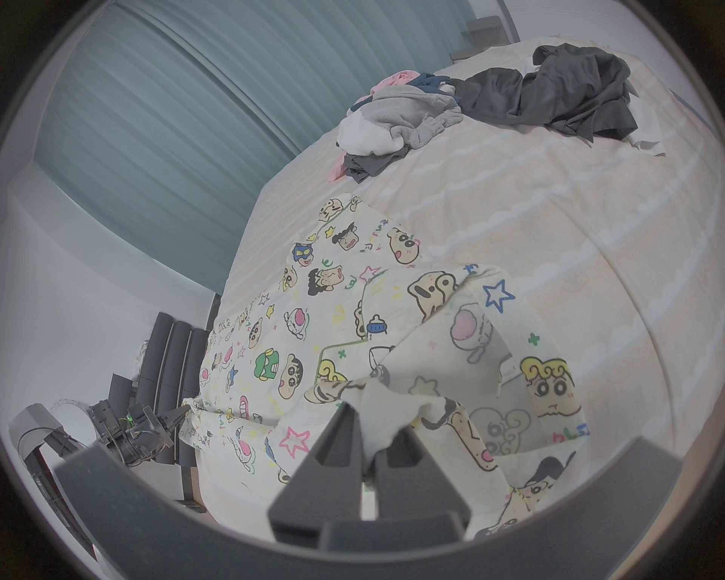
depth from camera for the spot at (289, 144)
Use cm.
Approximately 106.6 centimeters.
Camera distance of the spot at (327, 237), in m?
The camera is 0.298 meters from the spot at (327, 237).
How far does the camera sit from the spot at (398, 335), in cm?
16.5 centimeters from the camera.
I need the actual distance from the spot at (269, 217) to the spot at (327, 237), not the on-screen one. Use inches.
Close to 17.5 inches.
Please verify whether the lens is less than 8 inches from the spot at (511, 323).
yep
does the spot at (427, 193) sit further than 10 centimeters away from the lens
yep
